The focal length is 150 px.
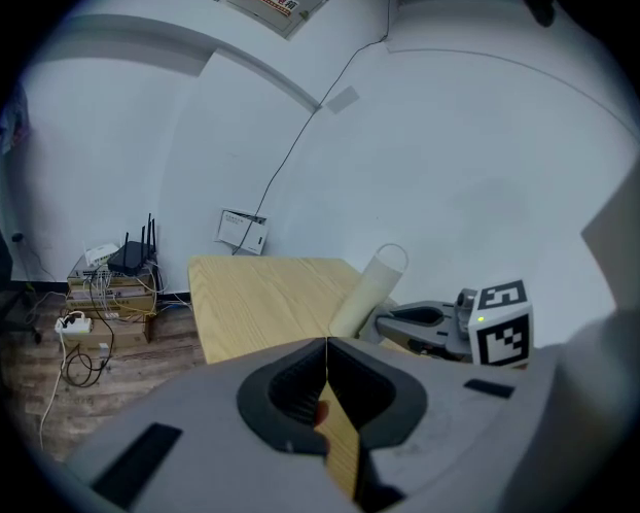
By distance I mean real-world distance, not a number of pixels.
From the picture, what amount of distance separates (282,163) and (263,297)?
2.775 ft

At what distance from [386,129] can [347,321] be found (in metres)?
0.812

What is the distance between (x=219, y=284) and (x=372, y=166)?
727mm

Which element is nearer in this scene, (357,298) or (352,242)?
(357,298)

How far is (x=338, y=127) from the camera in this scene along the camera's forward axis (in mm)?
743

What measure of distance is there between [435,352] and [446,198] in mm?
538

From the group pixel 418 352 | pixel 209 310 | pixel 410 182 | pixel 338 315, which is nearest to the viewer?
pixel 418 352

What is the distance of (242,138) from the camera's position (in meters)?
0.634

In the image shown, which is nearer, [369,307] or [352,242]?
[369,307]

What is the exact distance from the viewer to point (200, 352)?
0.643 meters

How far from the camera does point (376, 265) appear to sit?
244 mm

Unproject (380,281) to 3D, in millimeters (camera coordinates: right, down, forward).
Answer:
(98, 41, 241)

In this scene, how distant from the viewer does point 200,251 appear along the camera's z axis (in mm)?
820

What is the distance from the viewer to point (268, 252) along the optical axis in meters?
1.078

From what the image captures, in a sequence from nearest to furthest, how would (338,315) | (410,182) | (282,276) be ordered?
(338,315) < (282,276) < (410,182)

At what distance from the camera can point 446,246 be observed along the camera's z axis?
45.0 centimetres

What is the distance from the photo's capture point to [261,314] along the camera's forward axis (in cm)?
26.5

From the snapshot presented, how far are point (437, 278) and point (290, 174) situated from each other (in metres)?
0.957

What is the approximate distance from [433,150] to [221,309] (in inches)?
32.09

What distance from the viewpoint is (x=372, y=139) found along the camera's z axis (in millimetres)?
616

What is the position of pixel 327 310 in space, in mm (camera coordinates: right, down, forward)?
(18, 129, 358)

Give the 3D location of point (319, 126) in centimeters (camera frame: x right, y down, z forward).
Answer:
(-0.6, -81.4, 80.4)

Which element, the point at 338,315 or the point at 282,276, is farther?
the point at 282,276
